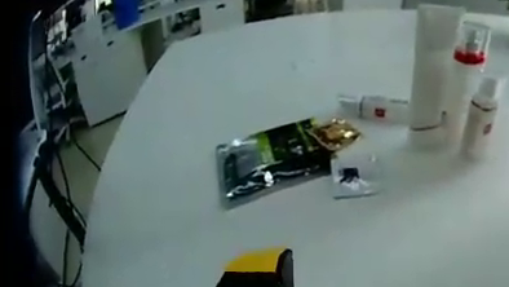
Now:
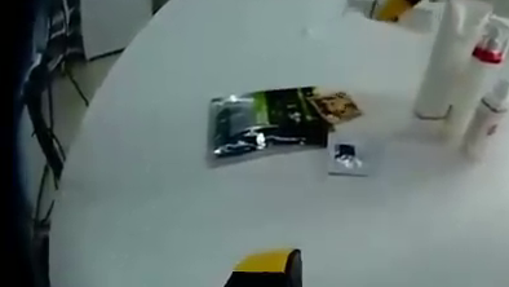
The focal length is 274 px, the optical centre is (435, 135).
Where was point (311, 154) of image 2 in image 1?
[317, 183]
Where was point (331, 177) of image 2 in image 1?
[337, 202]
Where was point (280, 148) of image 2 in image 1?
[287, 182]
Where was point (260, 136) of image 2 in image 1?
[267, 174]
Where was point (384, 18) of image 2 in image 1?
moved
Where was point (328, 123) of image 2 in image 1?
[330, 151]
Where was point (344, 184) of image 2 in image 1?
[350, 206]
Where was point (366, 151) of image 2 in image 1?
[369, 171]
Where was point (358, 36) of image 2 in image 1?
[347, 61]
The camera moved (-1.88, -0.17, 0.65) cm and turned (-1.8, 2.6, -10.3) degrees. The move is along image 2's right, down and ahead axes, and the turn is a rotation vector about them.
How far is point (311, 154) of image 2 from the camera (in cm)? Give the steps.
Same point in image 1: (317, 183)
Lens distortion: too large to triangulate
Depth ≈ 27.2 cm
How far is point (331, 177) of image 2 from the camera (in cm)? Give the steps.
Same point in image 1: (337, 202)
Lens distortion: too large to triangulate
Depth ≈ 25.9 cm
